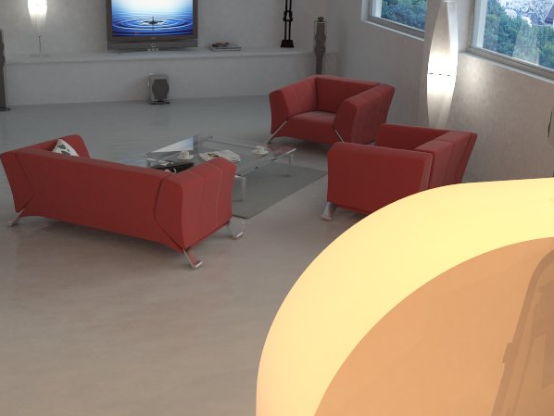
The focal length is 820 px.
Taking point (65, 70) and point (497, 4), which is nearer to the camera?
point (497, 4)

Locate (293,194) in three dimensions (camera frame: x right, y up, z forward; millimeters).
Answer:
(155, 137, 8106)

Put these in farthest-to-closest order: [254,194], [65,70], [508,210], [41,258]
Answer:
[65,70] > [254,194] > [41,258] > [508,210]

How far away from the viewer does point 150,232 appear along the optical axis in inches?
252

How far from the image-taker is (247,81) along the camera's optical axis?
12.3 meters

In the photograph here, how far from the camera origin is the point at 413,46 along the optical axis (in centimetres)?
1000

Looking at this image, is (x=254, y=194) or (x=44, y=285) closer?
(x=44, y=285)

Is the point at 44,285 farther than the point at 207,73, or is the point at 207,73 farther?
the point at 207,73

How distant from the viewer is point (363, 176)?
7210mm

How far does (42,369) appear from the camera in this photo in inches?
192

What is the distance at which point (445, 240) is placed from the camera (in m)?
2.51

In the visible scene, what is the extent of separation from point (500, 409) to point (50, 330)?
3504 millimetres

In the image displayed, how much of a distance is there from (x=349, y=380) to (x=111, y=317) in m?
3.42

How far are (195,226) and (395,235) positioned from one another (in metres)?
3.93

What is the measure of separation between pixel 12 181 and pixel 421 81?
4826 millimetres

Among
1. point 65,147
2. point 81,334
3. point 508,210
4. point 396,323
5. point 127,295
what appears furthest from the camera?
point 65,147

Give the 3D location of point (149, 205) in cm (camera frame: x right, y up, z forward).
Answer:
(-98, 2, 626)

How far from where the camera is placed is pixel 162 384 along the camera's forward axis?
4.79 meters

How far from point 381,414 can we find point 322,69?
10086mm

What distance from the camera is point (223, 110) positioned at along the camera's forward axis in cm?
1140

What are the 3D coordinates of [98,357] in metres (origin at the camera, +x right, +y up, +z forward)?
(-1.10, -0.93, 5.05)

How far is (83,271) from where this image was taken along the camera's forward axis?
20.4ft

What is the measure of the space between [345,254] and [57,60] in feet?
31.3
